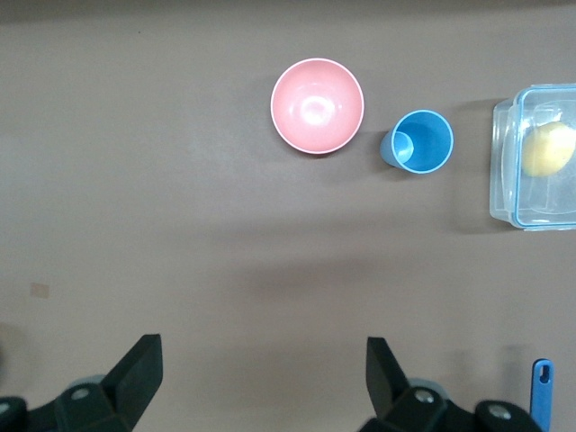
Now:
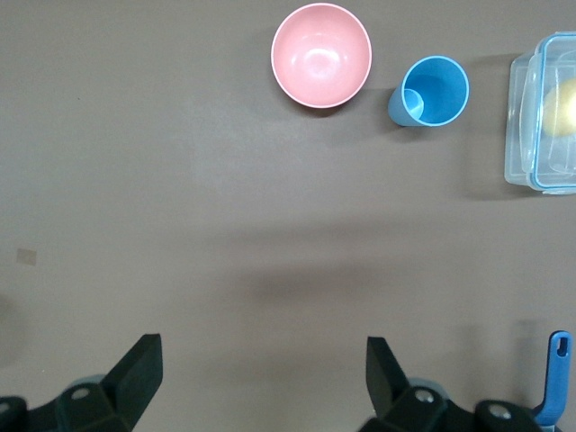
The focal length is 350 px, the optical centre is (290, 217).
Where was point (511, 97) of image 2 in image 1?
[494, 139]
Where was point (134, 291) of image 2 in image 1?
[142, 321]
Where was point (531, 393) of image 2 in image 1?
hidden
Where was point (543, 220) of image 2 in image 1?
[526, 252]
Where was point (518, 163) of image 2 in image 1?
[502, 201]
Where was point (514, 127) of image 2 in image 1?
[497, 167]
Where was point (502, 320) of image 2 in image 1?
[490, 346]
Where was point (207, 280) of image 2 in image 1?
[211, 311]
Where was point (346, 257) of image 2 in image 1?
[341, 289]
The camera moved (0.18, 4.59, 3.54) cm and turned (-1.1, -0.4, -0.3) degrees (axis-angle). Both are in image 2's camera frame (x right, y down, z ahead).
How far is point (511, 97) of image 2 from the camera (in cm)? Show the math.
In image 1: (494, 139)
Lens distortion: small
With the camera's turn undone = (494, 139) rotated by (1.1, 0.4, 0.3) degrees = (499, 133)
Disparity in y = 133 - 97 = 36 px
Pixels from centre = 133 - 217 = -84 px
Depth = (focal length * move down - pixels from centre * move ahead) / disparity = (350 * 4.59 - (-84) * 3.54) / 36 = (1606.5 - (-297.36)) / 36 = 1903.86 / 36 = 52.9 cm
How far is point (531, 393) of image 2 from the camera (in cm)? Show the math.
In image 1: hidden, so can't triangulate
Depth: about 59.0 cm
